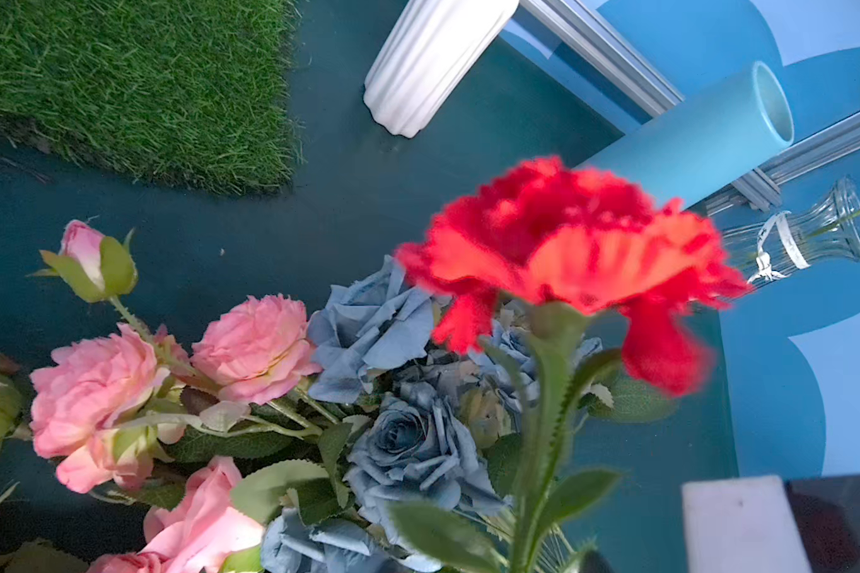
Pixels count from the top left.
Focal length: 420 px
Q: If I put my fingers on the left side of the blue vase at (716, 135), from the camera's view, are they between the blue vase at (716, 135) and the pink bloom at (254, 350)?
A: yes
Q: If a sonar at the camera pinged, whose echo would come back last, the blue vase at (716, 135) or the pink bloom at (254, 350)?
A: the blue vase
Q: Does a push to the right in the image carry the blue vase at (716, 135) away from or toward the pink bloom at (254, 350)?
A: away from
Q: Imagine walking toward the camera from a point far beyond both objects along its line of sight. Which would you reach second, the pink bloom at (254, 350) or the blue vase at (716, 135)?
A: the pink bloom
